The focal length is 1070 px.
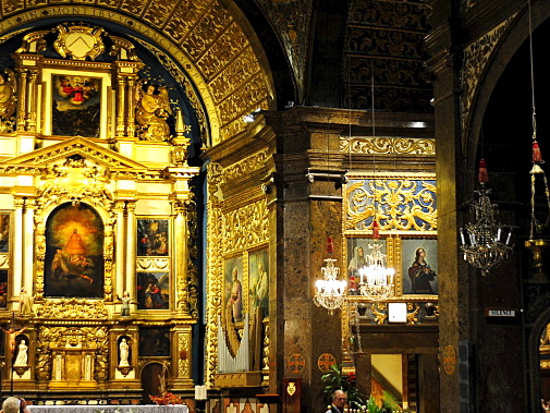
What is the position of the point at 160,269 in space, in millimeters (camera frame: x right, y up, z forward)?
(-2477, -1368, 23273)

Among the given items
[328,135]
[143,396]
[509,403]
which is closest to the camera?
[509,403]

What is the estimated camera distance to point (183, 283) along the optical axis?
2310cm

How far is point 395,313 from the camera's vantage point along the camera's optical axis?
1872 cm

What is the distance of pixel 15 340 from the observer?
72.2 feet

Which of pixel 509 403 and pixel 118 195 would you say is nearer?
pixel 509 403

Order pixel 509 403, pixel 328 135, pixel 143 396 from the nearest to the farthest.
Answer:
1. pixel 509 403
2. pixel 328 135
3. pixel 143 396

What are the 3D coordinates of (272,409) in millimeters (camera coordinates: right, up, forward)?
(-36, -3440, 18236)

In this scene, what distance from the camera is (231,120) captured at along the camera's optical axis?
2241 cm

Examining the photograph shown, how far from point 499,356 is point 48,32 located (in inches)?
570

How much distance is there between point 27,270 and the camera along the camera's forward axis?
22362mm

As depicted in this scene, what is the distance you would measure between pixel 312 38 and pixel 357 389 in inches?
244

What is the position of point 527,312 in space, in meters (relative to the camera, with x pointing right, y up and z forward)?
(2.94, -1.23, 12.44)

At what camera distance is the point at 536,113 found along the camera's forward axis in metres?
12.6

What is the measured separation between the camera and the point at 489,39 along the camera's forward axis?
12.2m

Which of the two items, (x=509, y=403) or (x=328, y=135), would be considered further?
(x=328, y=135)

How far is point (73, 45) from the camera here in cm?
2334

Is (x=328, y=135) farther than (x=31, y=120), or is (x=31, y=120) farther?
(x=31, y=120)

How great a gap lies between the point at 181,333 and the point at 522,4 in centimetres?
1329

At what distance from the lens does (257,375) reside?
1969cm

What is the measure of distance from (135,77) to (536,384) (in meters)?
13.7

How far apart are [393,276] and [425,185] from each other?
1.87 m

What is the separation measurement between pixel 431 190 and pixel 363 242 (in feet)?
5.32
